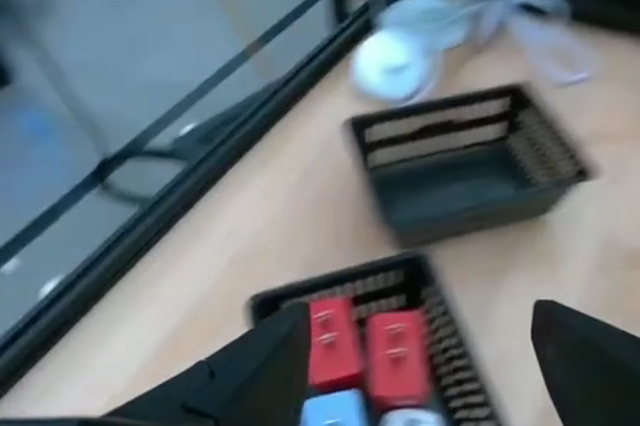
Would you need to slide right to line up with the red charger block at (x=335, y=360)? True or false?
false
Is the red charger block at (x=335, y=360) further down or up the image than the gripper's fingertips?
down
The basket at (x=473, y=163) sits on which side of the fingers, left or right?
right
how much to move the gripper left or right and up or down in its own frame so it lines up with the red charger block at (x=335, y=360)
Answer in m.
left by 0.032 metres and down by 0.085 metres
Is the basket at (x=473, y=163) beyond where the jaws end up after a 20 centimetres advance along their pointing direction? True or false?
true
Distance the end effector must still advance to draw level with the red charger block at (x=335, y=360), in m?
0.102 metres
